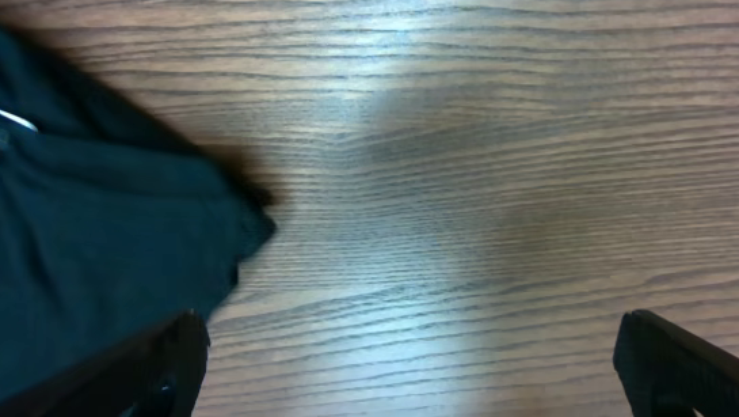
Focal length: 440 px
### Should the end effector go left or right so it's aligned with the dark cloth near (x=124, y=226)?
Left.

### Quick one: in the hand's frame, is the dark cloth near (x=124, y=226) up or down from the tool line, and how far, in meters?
0.060 metres down.

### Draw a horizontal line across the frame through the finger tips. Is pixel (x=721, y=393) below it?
Yes.

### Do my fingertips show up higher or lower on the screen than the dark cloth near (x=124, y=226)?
Lower.

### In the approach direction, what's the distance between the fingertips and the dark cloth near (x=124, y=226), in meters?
0.138 metres.

